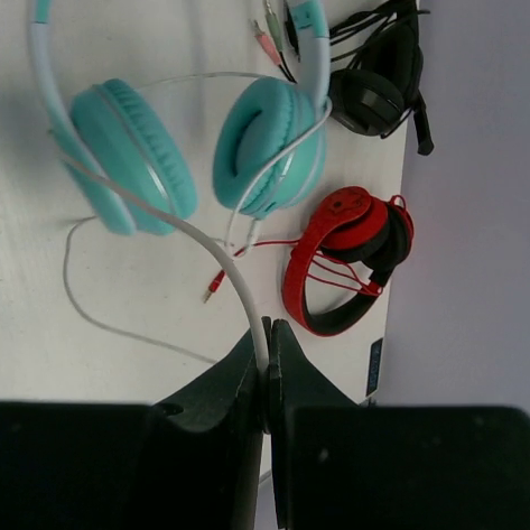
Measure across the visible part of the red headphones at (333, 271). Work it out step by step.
True size ~ 16.8 cm
Endpoints: (298, 321), (384, 202)
Size in pixels = sqrt((384 - 298)**2 + (321 - 202)**2) = 147 px
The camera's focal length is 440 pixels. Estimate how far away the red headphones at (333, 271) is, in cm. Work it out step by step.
Depth = focal length * true size / size in pixels = 440 * 16.8 / 147 = 50.3 cm
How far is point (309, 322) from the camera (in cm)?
54.1
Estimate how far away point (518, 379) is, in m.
0.595
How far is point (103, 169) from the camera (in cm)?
23.2
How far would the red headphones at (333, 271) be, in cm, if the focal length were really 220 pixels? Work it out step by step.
Depth = focal length * true size / size in pixels = 220 * 16.8 / 147 = 25.1 cm
